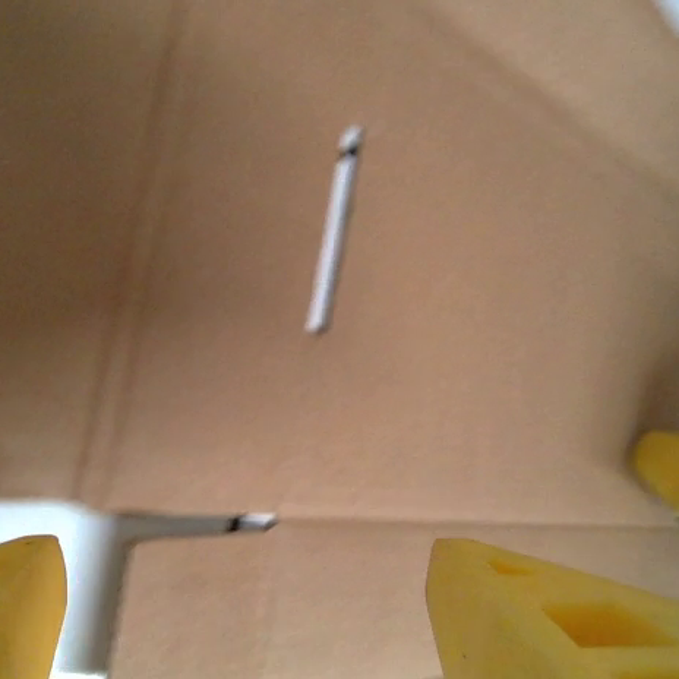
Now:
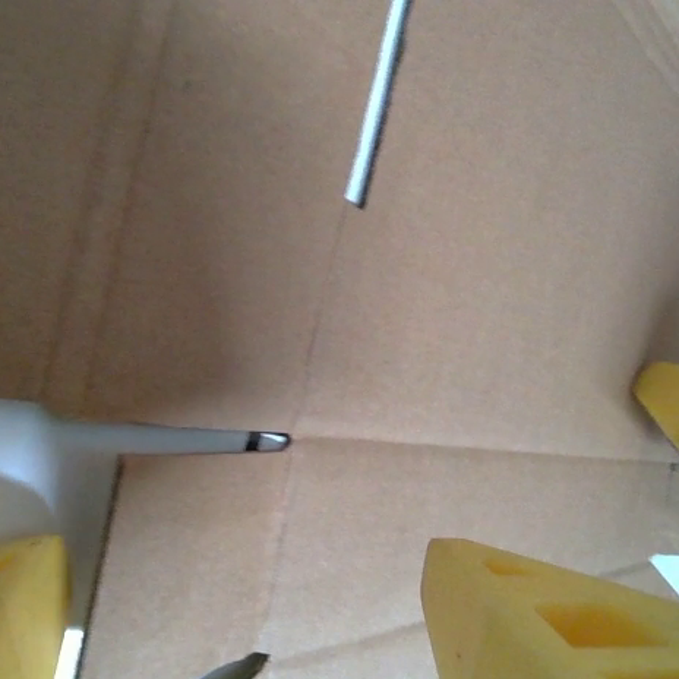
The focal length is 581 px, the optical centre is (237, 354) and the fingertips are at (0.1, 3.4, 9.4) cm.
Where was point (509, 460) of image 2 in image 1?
[493, 530]
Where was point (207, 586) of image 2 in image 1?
[206, 641]
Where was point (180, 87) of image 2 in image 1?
[165, 276]
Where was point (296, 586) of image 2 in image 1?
[287, 644]
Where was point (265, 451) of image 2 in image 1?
[253, 531]
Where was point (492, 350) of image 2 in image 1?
[463, 434]
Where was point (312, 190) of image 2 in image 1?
[276, 329]
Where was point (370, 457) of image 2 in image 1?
[352, 532]
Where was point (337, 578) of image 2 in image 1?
[325, 639]
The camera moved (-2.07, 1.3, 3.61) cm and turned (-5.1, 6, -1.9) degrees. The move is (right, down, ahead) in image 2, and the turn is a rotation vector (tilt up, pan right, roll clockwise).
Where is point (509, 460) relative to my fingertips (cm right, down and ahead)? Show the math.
Same point in image 1: (493, 530)
Lens distortion: small
With the camera's turn undone = (493, 530) rotated by (5.1, -6, 1.9) degrees = (414, 476)
Parallax in x = 414 - 509 = -95 px
Pixels from centre = 414 - 237 = 177 px
Depth = (focal length · move right - pixels from centre · move ahead) / parallax = (581 · (-2.07) - 177 · 3.61) / (-95) = (-1202.67 - 638.97) / (-95) = -1841.64 / (-95) = 19.4 cm
Right of the camera = (x - centre x) · depth / focal length = (509 - 237) · 19.4 / 581 = 9.1 cm
Down from the camera = (y - centre y) · depth / focal length = (460 - 354) · 19.4 / 581 = 3.5 cm
From the fingertips = (right, down, depth) - fingertips = (9.1, 3.5, 19.4) - (0.1, 3.4, 9.4) = (9.0, 0.1, 10.0) cm
Between the fingers? no
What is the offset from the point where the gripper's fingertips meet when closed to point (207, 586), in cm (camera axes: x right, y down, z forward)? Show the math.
Same point in image 1: (206, 641)
Lens distortion: small
With the camera's turn undone = (206, 641) rotated by (5.1, -6, 1.9) degrees = (138, 580)
Parallax in x = 138 - 207 = -69 px
Pixels from centre = 138 - 237 = -99 px
Depth = (focal length · move right - pixels from centre · move ahead) / parallax = (581 · (-2.07) - (-99) · 3.61) / (-69) = (-1202.67 - (-357.39)) / (-69) = -845.28 / (-69) = 12.3 cm
Right of the camera = (x - centre x) · depth / focal length = (207 - 237) · 12.3 / 581 = -0.6 cm
Down from the camera = (y - centre y) · depth / focal length = (586 - 354) · 12.3 / 581 = 4.9 cm
From the fingertips = (right, down, depth) - fingertips = (-0.6, 4.9, 12.3) - (0.1, 3.4, 9.4) = (-0.7, 1.5, 2.9) cm
Between the fingers? no
